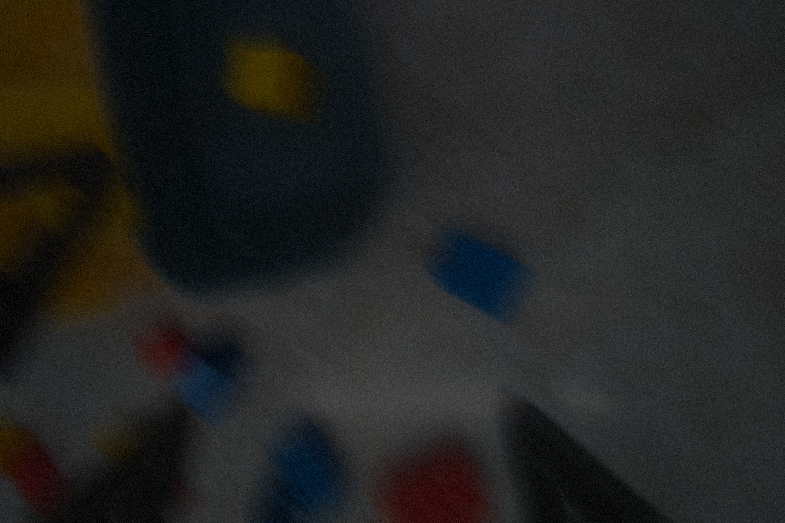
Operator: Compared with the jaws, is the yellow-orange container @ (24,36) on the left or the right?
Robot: Left
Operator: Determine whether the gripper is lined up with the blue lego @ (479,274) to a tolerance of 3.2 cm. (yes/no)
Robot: No
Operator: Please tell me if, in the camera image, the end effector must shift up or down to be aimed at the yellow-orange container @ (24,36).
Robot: Up
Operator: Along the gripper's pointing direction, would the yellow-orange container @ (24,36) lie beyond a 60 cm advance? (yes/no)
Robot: No
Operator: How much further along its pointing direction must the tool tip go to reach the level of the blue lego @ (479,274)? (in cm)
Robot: 8.8 cm
